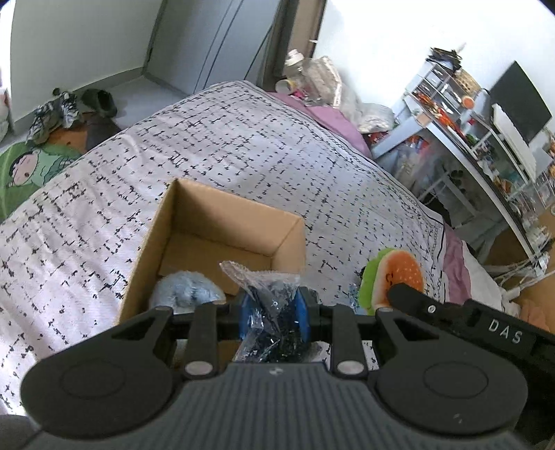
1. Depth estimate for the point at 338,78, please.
Approximately 0.760m.
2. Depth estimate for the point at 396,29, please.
Approximately 0.771m.
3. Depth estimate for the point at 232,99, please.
Approximately 0.577m.
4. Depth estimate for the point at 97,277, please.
Approximately 0.243m.
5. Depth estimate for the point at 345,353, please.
Approximately 0.066m.
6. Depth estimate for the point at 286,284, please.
Approximately 0.140m.
